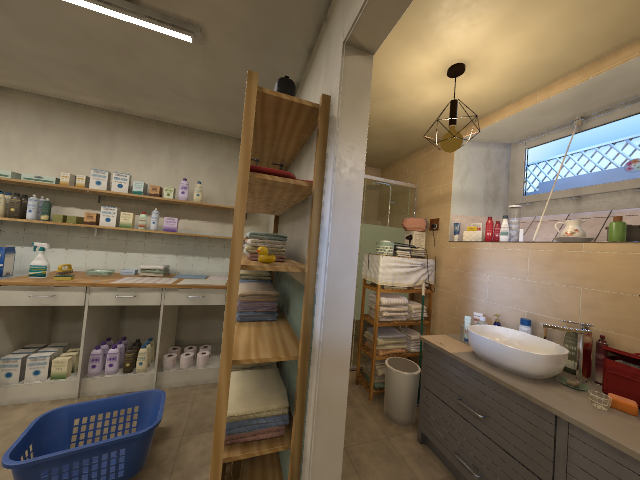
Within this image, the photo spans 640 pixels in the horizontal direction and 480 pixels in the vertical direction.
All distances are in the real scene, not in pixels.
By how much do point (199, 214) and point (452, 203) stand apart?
8.385 feet

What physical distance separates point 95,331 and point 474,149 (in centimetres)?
361.9

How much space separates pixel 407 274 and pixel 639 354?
1.253 metres

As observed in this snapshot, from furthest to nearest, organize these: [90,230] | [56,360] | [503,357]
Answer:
[90,230]
[56,360]
[503,357]

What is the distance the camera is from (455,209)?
2098 millimetres

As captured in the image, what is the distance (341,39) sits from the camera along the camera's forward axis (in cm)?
88.0

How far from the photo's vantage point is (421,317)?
6.814 feet

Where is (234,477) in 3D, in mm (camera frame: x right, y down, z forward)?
(-417, 1158, 1119)

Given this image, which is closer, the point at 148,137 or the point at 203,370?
the point at 203,370

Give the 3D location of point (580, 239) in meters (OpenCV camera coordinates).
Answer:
(1.517, -0.003, 1.336)

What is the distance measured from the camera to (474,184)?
209.1cm

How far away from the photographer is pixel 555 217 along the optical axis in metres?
1.719

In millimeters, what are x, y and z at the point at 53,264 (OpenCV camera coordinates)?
(-2439, 224, 2099)

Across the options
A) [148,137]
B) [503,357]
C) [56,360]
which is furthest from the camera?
[148,137]

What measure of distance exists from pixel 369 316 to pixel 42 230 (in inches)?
121.62

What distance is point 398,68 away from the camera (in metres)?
1.454

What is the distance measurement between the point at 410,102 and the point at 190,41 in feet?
4.962

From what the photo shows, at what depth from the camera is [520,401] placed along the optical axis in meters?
1.055

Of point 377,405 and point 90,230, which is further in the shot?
point 90,230

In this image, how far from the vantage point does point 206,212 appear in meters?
2.517

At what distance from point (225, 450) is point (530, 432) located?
129.9cm

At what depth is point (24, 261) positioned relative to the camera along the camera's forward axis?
2035mm

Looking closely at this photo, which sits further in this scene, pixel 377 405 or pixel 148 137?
pixel 148 137
